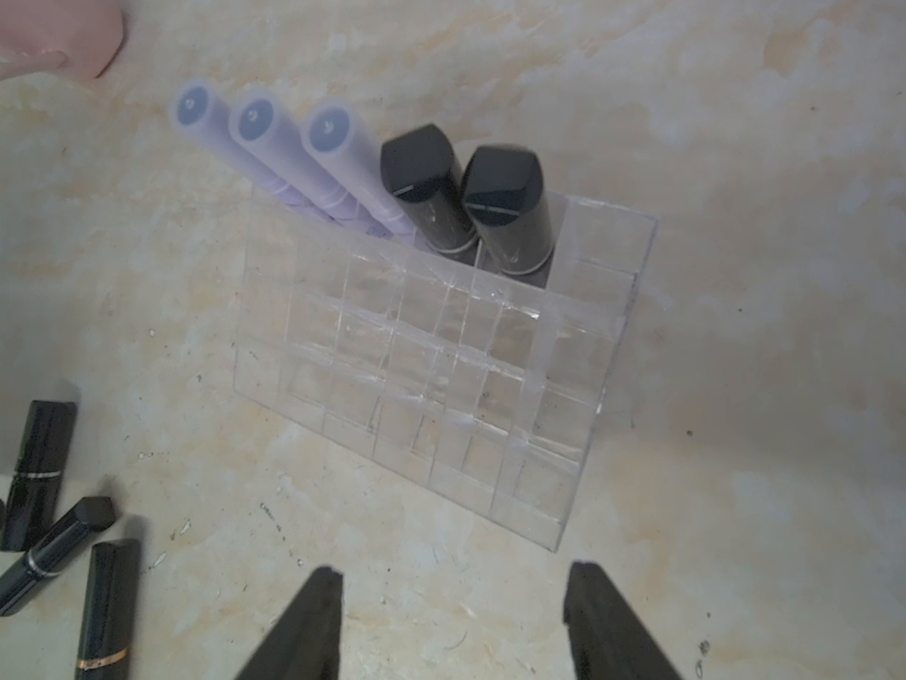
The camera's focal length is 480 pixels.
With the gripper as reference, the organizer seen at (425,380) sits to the left.
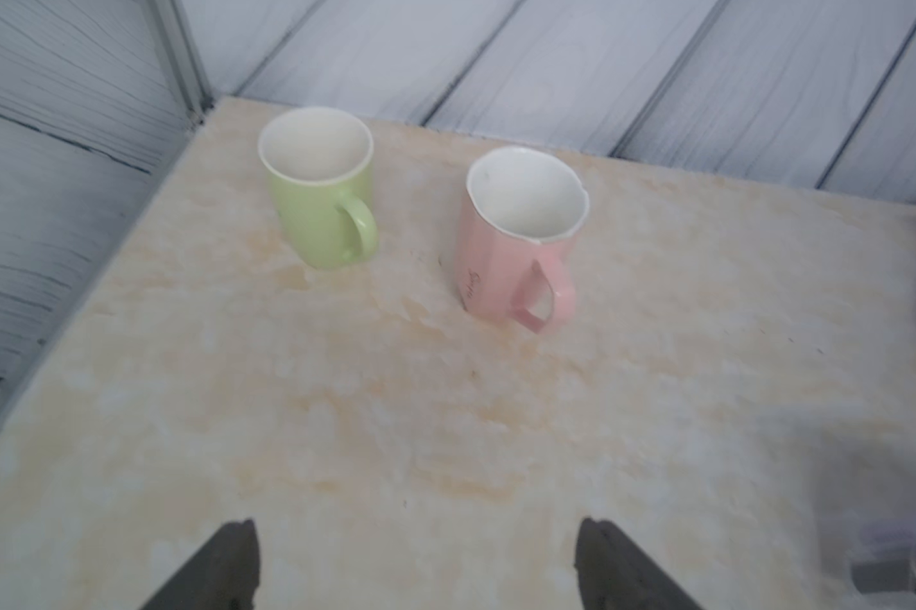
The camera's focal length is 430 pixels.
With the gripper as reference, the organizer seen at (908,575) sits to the right.
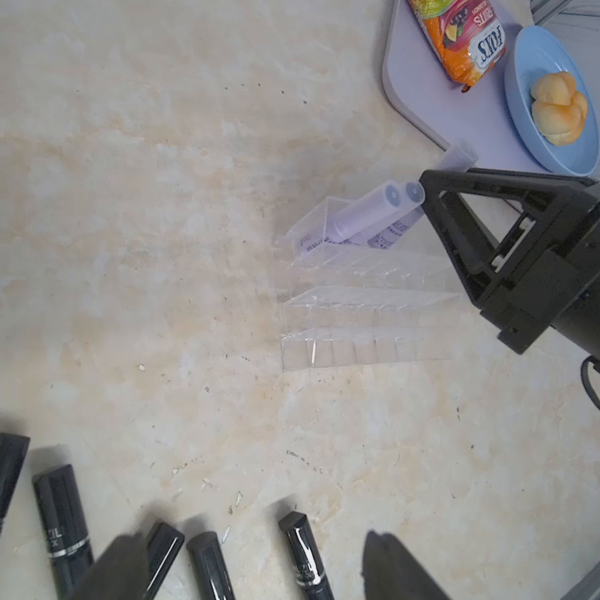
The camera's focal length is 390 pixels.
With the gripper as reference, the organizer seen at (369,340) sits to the right.
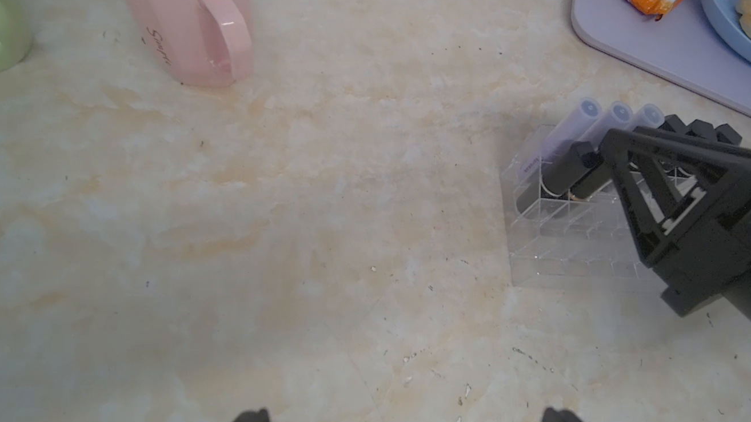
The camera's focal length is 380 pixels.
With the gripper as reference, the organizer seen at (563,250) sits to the right.
